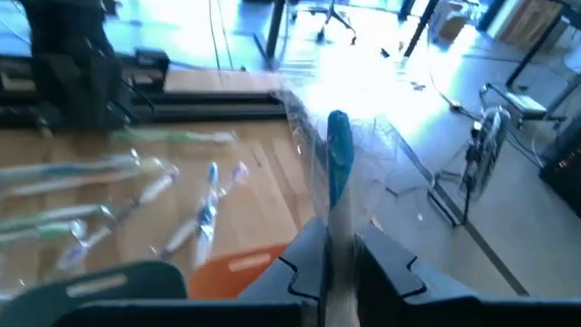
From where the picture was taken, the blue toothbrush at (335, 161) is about 0.09 m away.
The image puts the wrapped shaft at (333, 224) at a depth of 0.09 m.
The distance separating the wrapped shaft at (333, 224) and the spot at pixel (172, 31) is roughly 3.06 m.
